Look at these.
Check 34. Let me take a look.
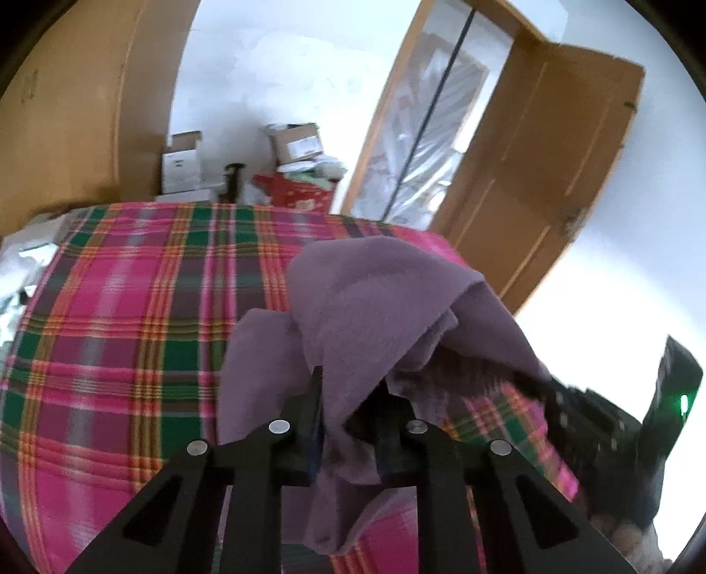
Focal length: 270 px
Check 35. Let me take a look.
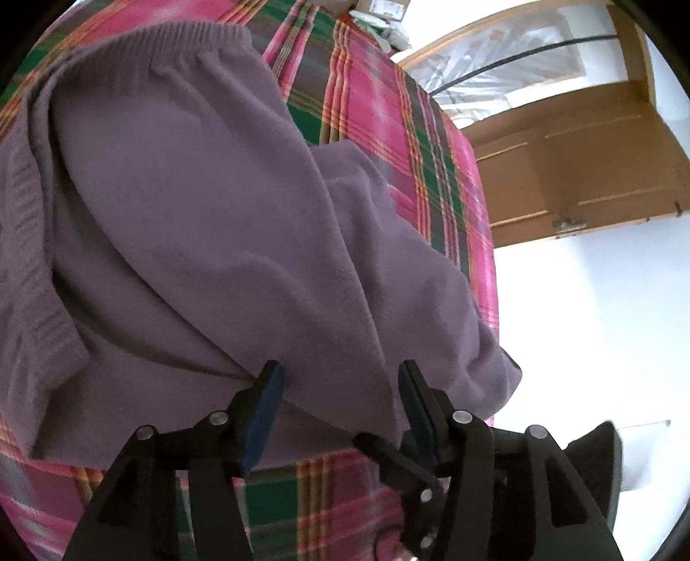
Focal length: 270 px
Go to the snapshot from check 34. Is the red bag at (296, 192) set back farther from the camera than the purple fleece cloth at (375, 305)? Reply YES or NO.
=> YES
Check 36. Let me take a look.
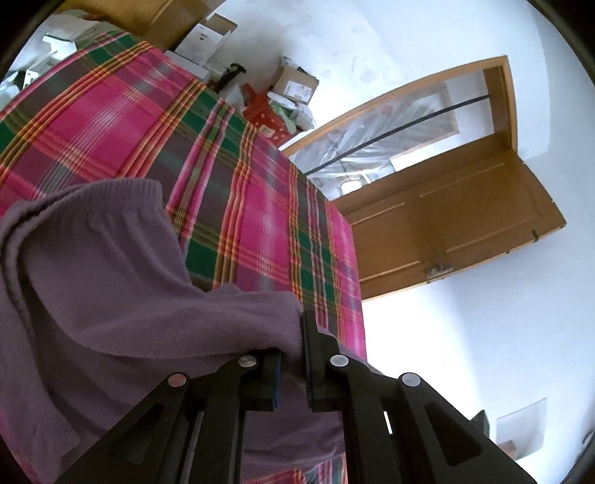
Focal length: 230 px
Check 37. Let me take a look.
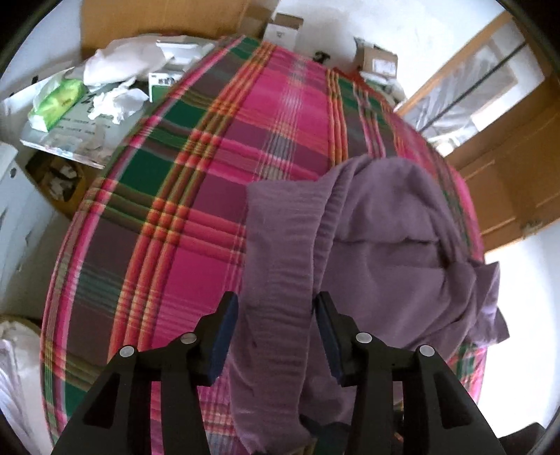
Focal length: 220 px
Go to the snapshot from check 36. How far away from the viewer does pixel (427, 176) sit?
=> Estimated at 61.0 inches.
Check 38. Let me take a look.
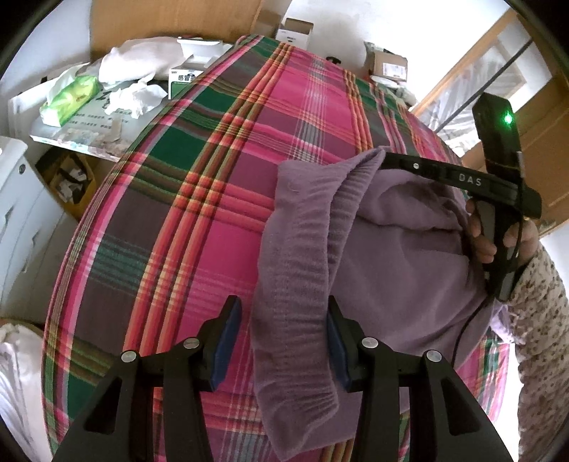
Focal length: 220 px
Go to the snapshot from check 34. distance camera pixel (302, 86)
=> Roughly 36.3 inches.
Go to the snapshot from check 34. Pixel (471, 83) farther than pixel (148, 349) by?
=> 41.4 inches, approximately.
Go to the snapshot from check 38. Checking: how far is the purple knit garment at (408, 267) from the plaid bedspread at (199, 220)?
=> Looks like 6.7 inches.
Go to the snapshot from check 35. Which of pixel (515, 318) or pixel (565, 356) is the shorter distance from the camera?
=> That's pixel (565, 356).
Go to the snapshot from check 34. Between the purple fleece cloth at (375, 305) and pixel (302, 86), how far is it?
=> Around 50.6 inches.
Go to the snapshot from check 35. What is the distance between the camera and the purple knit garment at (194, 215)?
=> 4.2 inches or so.
